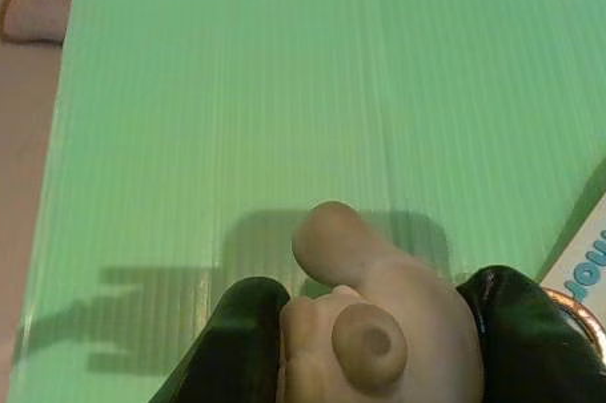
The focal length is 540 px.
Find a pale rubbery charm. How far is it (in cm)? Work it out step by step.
Location: (380, 354)
Opposite edges: (280, 377), (482, 389)
Size in the image = √((482 - 280)² + (389 - 377)²) = 202 px
Physical size ≈ 3.2 cm
Distance from the camera = focal length · physical size / size in the image = 540 · 3.2 / 202 = 8.6 cm
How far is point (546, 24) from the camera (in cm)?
14.4
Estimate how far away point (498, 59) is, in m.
0.141
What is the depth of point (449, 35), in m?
0.143
